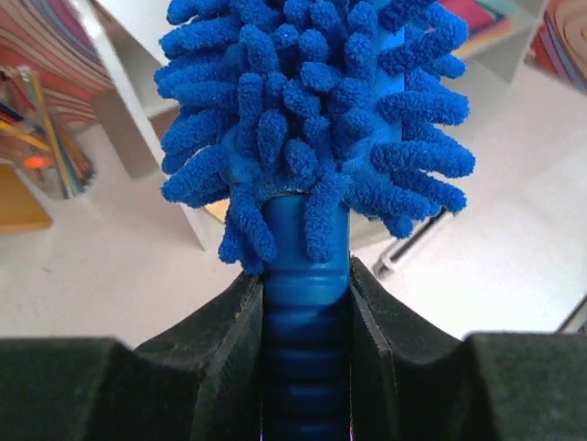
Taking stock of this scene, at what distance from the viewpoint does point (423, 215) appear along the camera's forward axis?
0.355ft

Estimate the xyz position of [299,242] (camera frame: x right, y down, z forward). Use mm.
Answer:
(2, 6, 113)

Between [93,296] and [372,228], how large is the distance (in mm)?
366

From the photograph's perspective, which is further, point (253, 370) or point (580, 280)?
point (580, 280)

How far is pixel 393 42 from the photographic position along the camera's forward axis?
0.11 m

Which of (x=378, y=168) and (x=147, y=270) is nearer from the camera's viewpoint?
(x=378, y=168)

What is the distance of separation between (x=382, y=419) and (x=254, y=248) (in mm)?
60

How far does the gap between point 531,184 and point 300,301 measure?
594mm

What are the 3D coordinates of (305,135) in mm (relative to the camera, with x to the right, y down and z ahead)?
(3, -21, 108)

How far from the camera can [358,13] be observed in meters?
0.10

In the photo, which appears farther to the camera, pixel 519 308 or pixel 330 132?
pixel 519 308

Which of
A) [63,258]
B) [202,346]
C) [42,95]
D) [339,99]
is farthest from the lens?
[63,258]

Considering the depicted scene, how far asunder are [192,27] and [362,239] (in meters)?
0.46

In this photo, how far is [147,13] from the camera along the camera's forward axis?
279mm

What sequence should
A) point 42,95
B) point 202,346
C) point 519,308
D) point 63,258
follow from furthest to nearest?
point 63,258 > point 42,95 > point 519,308 > point 202,346

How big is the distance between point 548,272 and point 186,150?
1.761 feet

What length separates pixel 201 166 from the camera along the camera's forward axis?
0.386 ft

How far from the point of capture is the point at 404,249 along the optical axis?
55.2 centimetres

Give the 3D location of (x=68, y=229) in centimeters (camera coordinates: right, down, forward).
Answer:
(-31.9, 1.3, 62.6)

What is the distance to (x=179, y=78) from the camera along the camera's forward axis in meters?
0.12

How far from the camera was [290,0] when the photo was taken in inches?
4.25

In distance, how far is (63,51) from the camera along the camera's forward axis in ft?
2.27

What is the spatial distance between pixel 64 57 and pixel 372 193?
745 mm
